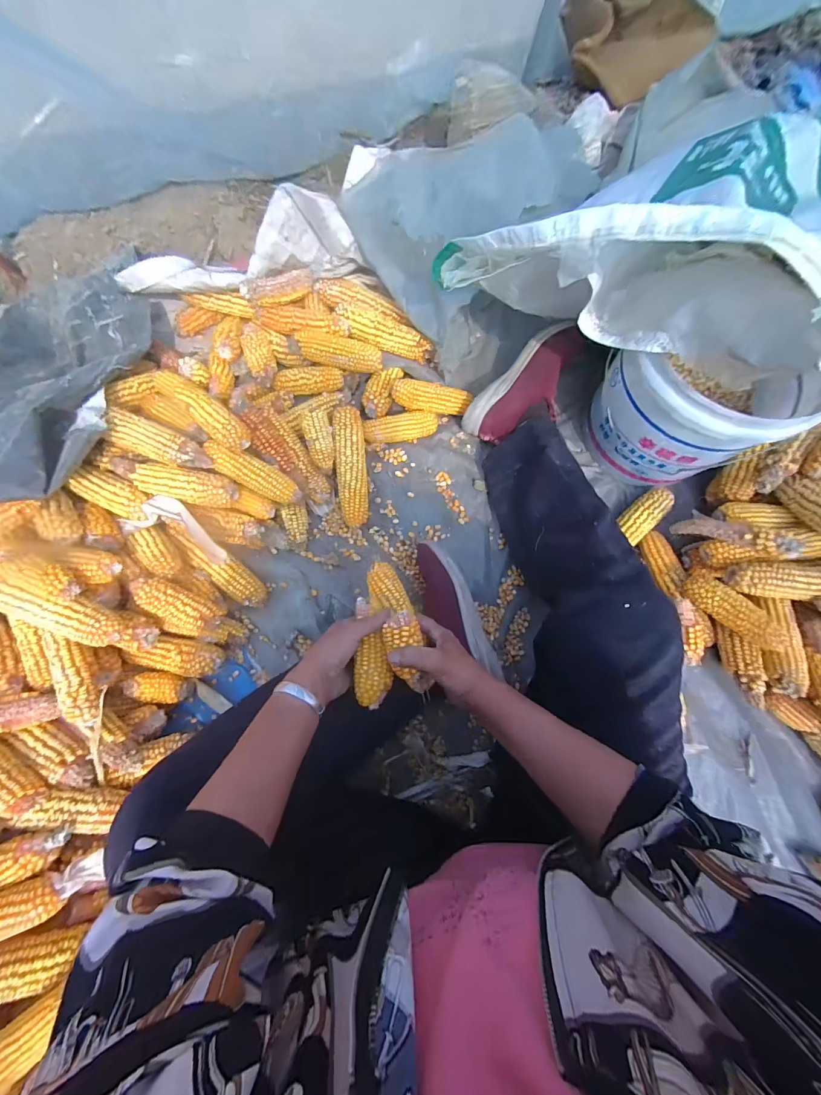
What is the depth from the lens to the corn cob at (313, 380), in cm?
65.9
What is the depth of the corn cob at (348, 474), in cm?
65.1
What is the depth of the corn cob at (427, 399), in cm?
66.4
